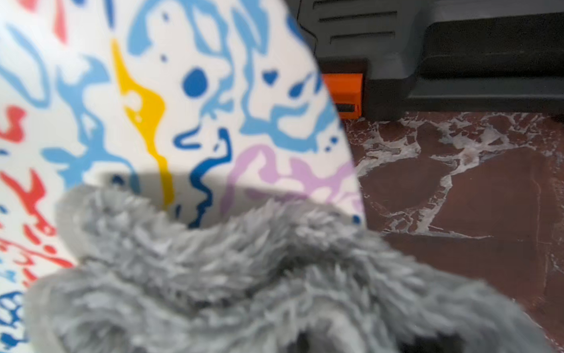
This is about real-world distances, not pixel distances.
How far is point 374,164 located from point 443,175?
2.36 inches

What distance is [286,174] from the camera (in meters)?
0.077

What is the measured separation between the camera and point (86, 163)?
0.231 ft

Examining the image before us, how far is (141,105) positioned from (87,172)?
25 millimetres

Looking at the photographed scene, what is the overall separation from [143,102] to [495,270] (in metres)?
0.264

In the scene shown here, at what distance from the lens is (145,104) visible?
0.065 m

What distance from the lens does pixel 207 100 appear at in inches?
2.60

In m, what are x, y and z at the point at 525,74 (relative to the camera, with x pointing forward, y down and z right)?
(0.223, -0.075, 0.195)

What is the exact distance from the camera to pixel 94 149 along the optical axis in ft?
0.226

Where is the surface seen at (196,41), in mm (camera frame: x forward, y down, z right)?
(60, -27, -19)

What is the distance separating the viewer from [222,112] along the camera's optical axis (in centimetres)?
6.8

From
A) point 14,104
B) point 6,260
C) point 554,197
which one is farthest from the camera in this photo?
point 554,197

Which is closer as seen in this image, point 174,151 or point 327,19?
point 174,151

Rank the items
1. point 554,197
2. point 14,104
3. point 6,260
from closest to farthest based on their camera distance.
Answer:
point 14,104, point 6,260, point 554,197

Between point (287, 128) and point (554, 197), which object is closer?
point (287, 128)

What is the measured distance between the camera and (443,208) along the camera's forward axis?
0.770ft

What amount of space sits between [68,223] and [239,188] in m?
0.048

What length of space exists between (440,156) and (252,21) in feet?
0.792

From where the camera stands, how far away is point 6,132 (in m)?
0.065

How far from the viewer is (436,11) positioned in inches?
8.19

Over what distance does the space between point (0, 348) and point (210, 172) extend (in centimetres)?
11.2

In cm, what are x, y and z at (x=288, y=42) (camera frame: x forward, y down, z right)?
(6.4, -2.8, 0.1)
